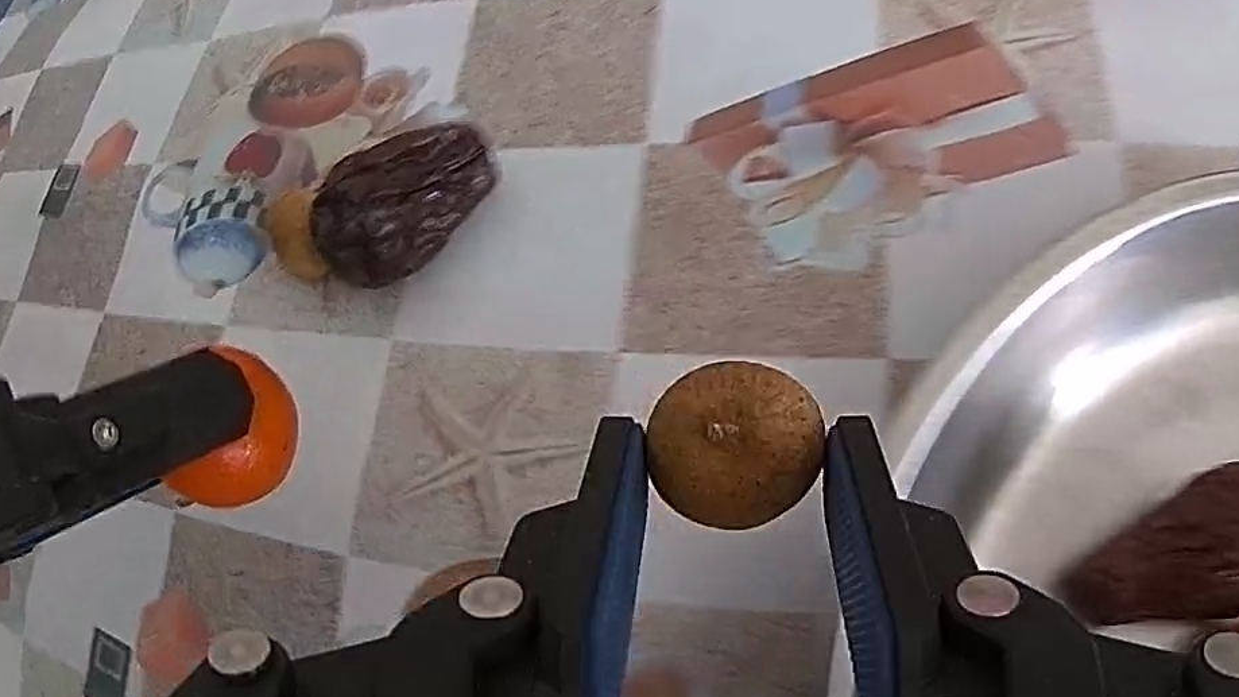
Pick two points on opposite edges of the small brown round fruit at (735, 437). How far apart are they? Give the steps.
Real size ~ 2.6 cm
Edges: (735, 360), (735, 530)
Size in pixels = 530 - 360 = 170 px
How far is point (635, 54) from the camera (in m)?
0.242
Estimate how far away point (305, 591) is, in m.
0.178
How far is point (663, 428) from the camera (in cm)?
11.8
